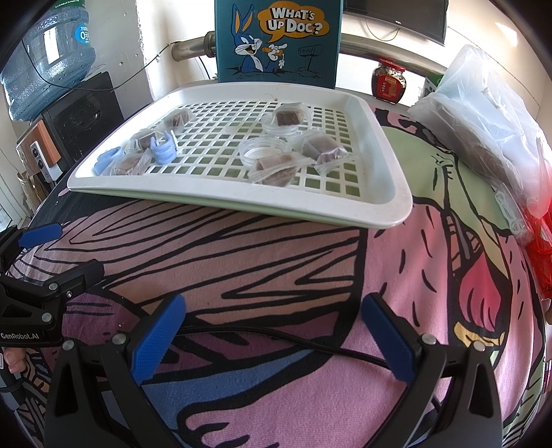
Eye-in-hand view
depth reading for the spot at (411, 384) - 4 cm
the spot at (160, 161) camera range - 17 cm
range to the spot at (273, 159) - 12 cm
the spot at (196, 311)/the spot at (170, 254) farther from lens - the spot at (170, 254)
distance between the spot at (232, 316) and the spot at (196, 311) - 2 cm
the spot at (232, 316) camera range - 11 cm
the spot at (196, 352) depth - 9 cm
